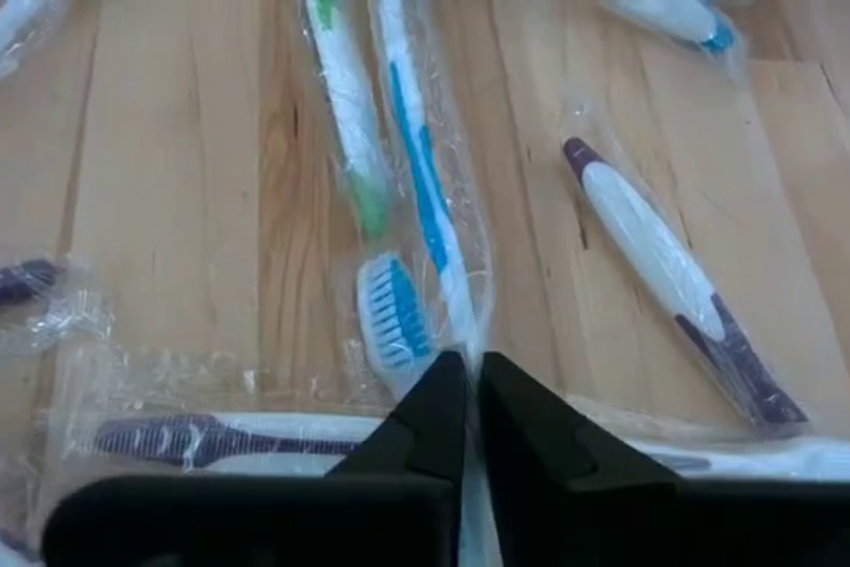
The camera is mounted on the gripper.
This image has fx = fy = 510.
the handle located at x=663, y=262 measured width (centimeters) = 1.5
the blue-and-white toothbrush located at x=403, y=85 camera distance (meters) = 0.148
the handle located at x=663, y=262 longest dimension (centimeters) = 10.1
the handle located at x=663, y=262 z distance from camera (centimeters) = 14.9
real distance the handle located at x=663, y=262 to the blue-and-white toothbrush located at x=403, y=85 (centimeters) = 9.2
